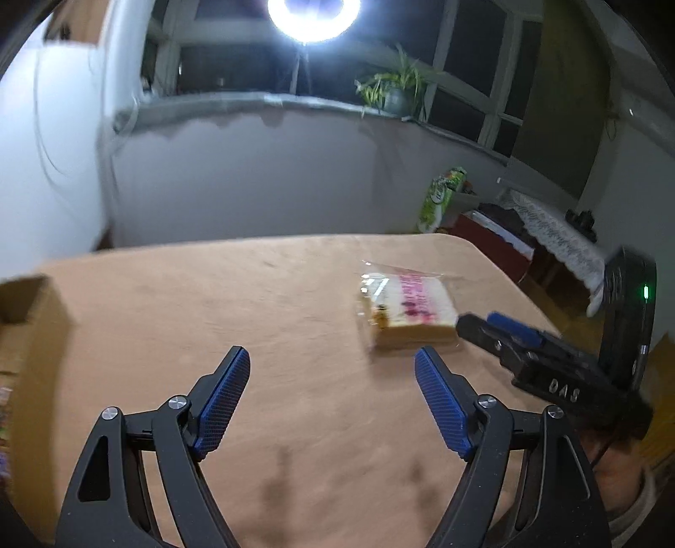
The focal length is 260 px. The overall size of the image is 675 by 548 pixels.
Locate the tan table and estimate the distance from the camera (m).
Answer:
[274, 295], 0.273 m

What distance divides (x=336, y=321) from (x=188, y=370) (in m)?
0.150

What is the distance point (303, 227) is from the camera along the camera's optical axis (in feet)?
2.709

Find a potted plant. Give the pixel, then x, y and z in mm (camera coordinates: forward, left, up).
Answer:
(394,90), at (621, -190, 582)

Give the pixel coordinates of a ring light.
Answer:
(314,13)

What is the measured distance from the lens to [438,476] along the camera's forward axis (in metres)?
0.146

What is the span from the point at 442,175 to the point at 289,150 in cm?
58.9

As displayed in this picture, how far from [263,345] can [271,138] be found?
23.71 inches

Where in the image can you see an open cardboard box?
(25, 320)

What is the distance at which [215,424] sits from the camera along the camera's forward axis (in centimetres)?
7.1

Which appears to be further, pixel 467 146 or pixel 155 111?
pixel 467 146

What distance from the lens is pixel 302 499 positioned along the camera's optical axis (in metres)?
0.126

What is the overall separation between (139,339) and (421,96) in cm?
91.1

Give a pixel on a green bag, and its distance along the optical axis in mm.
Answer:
[441, 197], 873 mm

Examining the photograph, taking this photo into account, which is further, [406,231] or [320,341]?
[406,231]

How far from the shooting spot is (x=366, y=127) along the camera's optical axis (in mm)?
678

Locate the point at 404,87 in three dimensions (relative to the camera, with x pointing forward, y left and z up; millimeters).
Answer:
(615, -222, 598)

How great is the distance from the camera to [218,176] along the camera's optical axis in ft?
2.055

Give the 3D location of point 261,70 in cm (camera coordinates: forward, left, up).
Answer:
(92.8, 34.8, 103.9)

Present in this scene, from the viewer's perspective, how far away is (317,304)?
0.902 feet

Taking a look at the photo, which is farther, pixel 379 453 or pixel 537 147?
pixel 537 147

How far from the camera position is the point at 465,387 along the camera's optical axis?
3.16 inches
